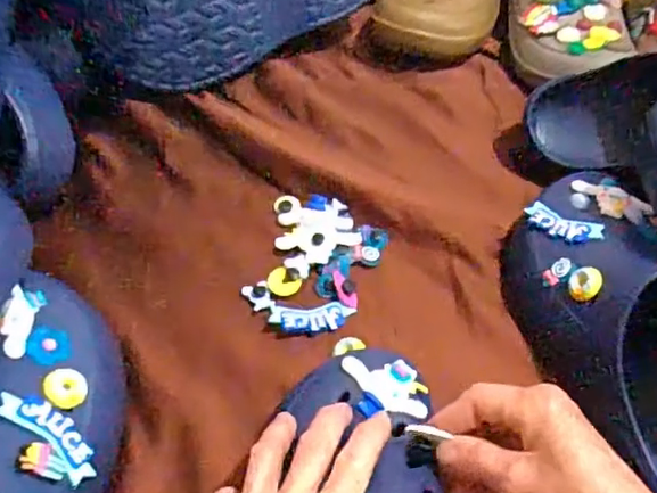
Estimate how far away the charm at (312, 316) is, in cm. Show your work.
Edge pixels: (267, 318), (355, 312)
Physical span ≈ 6.4 cm
Apparent span = √((355 - 267)² + (318 - 312)²) = 88 px
Focal length ≈ 670 px
Distance = focal length · physical span / apparent span = 670 · 6.4 / 88 = 48.7 cm
